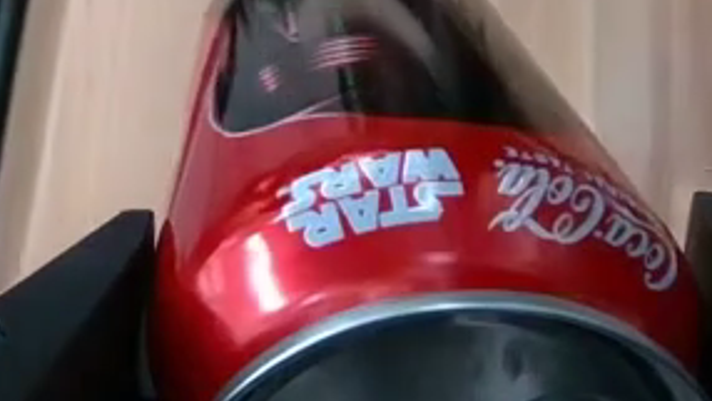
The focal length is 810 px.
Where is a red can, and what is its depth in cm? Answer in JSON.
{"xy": [426, 312], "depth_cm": 7.2}
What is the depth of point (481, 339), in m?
0.073
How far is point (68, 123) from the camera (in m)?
0.299
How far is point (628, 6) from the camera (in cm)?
41.5
